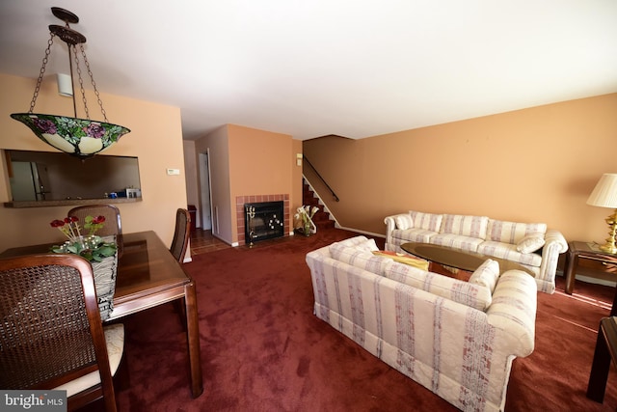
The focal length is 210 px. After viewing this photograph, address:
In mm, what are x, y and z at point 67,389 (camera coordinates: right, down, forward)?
(-961, 732, 855)

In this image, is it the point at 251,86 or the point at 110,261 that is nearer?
the point at 110,261

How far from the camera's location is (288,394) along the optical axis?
129 centimetres

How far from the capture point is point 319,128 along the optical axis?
4262 mm

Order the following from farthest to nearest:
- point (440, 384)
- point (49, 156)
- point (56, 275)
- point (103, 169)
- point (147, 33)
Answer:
1. point (103, 169)
2. point (49, 156)
3. point (147, 33)
4. point (440, 384)
5. point (56, 275)

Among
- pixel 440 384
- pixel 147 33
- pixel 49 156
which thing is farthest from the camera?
pixel 49 156

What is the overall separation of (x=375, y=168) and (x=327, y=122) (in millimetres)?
1699

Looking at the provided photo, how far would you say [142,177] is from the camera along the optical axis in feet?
9.53

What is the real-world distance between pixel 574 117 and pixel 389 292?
11.6ft

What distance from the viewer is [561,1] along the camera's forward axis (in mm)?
1253

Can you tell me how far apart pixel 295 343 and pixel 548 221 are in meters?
3.72

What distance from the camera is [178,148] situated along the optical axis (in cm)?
314

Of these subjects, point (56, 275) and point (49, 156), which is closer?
point (56, 275)

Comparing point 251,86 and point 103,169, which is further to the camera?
point 103,169

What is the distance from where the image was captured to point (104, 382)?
0.92 metres

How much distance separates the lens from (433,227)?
3701 millimetres

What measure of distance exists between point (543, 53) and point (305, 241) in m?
3.92

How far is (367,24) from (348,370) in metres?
2.33

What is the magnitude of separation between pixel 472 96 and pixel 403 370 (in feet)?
9.96

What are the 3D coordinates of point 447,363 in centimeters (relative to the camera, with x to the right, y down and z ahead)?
(78, 88, 120)

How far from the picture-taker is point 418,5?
1.28m

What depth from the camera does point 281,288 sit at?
2.53 metres

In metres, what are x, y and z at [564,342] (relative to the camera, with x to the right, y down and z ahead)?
(2.04, 1.08, 1.71)
